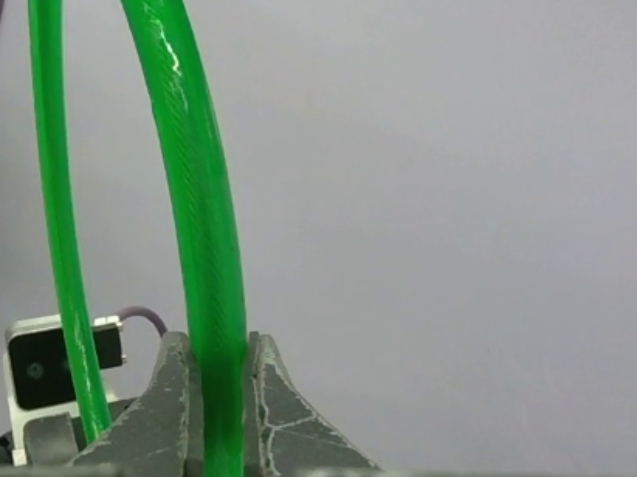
[request] For the log: distance between point x=589, y=274 and point x=541, y=161? Measure in mm. No need to be exact.
[reply] 128
[request] Can you tell how far point x=589, y=274 is from the camera? Measure in mm. No need to be exact.
[reply] 733
[request] Find the depth of point x=541, y=161. Measure in mm. No need to be exact.
[reply] 725
[request] How distant is point x=510, y=208 from point x=19, y=47? Measure in mm. No need to be exact.
[reply] 536
[request] Please report the distance between the lens and point x=597, y=95. Measure in mm. No need to be exact.
[reply] 726
[request] Report the point-to-point distance between point x=253, y=14 and point x=597, y=95. Measure in mm. No need to be exact.
[reply] 360
[request] What's the range from the camera to point x=253, y=14? Measure in mm. No need to be exact.
[reply] 697
